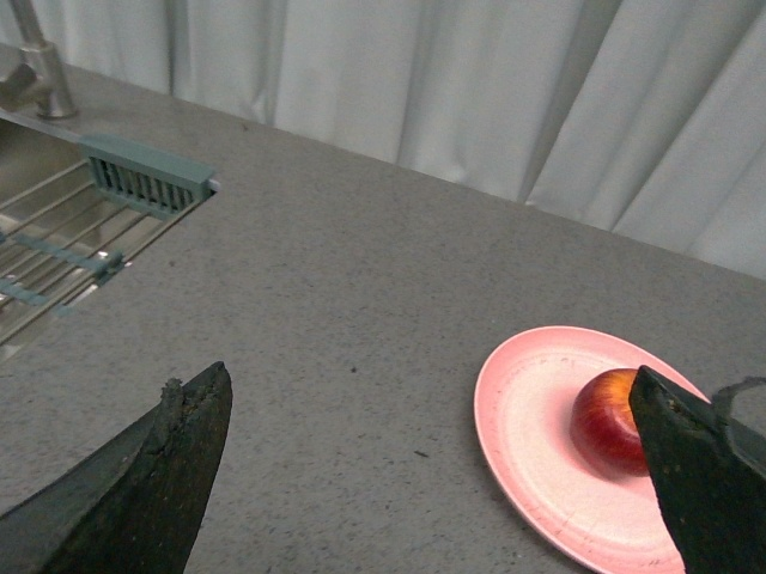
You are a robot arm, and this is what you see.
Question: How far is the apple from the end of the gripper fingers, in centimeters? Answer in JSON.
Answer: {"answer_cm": 29.9}

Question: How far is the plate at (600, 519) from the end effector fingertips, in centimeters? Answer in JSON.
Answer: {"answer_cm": 32.8}

